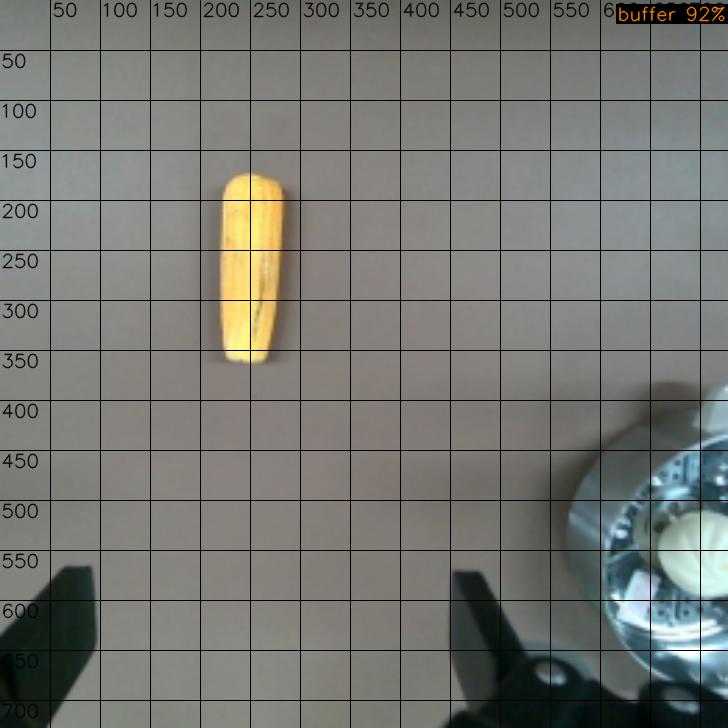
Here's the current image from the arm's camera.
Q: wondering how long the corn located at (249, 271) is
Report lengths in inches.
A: 6.0
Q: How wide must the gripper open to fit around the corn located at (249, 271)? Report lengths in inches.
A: 1.9
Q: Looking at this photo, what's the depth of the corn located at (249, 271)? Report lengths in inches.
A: 19.5
